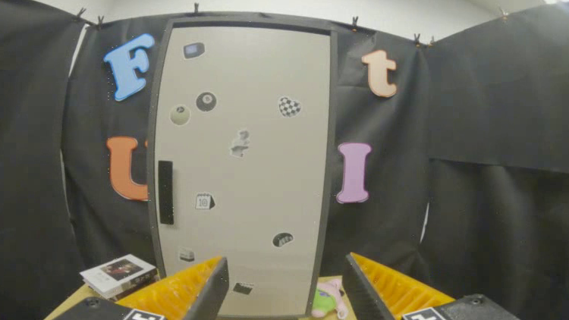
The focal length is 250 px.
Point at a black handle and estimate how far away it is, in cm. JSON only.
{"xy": [165, 191], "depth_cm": 47.5}
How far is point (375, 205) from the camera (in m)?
1.154
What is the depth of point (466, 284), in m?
0.834
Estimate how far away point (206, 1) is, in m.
1.077
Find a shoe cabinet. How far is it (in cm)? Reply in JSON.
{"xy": [248, 168], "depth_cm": 50.2}
